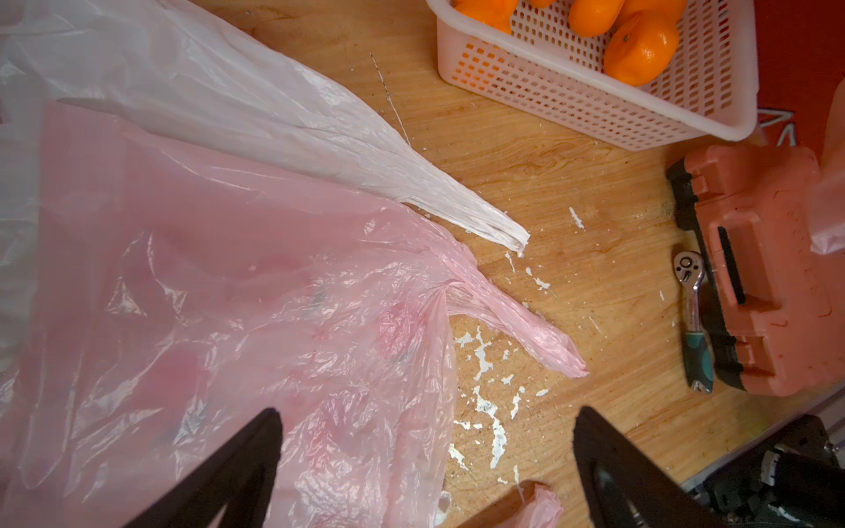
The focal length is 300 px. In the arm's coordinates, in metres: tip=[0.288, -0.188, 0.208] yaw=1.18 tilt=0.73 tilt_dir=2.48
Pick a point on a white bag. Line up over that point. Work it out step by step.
White bag: pixel (228, 91)
Going straight down, the gripper lands at: (381, 362)
Gap right in the image ≈ -0.120 m
Gap up in the image ≈ 0.182 m
Image right, in the arm's axes = (cos(yaw), sin(yaw)) = (cos(1.18), sin(1.18)) = (0.381, 0.925)
Image up, in the arm's axes = (-sin(yaw), cos(yaw)) = (-0.925, 0.381)
Move = gap right × image right + gap up × image up = -0.120 × (0.381, 0.925) + 0.182 × (-0.925, 0.381) = (-0.214, -0.042) m
Target = tip + move = (0.288, -0.188) + (-0.214, -0.042) = (0.074, -0.230) m
Length of the move = √((-0.214)² + (-0.042)²) = 0.218 m
Lined up before moving (within 0.02 m)? 0.218 ≥ 0.02, so no
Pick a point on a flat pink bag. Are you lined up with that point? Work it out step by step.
Flat pink bag: pixel (228, 297)
Going straight down, the gripper lands at: (381, 362)
Gap right in the image ≈ -0.113 m
Gap up in the image ≈ 0.048 m
Image right, in the arm's axes = (cos(yaw), sin(yaw)) = (cos(1.18), sin(1.18)) = (0.381, 0.925)
Image up, in the arm's axes = (-sin(yaw), cos(yaw)) = (-0.925, 0.381)
Move = gap right × image right + gap up × image up = -0.113 × (0.381, 0.925) + 0.048 × (-0.925, 0.381) = (-0.087, -0.086) m
Target = tip + move = (0.288, -0.188) + (-0.087, -0.086) = (0.201, -0.274) m
Length of the move = √((-0.087)² + (-0.086)²) = 0.122 m
Lined up (within 0.02 m)? 0.122 ≥ 0.02, so no
